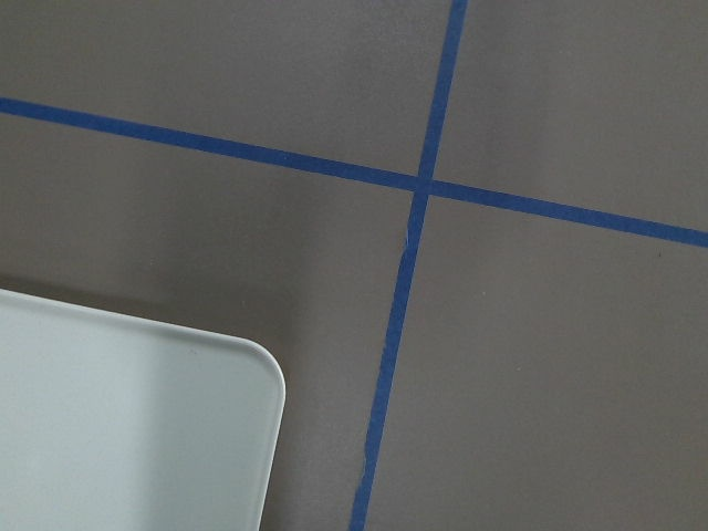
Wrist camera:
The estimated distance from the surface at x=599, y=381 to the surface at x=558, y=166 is 14.7 cm.
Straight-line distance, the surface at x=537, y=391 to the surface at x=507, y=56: 22.4 cm.
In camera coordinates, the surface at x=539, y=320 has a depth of 34.2 cm.
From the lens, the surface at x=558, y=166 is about 34.0 cm away.
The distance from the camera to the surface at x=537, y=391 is 34.2 cm.
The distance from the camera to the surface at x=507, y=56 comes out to 33.9 cm.
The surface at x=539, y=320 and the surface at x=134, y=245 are 27.4 cm apart.
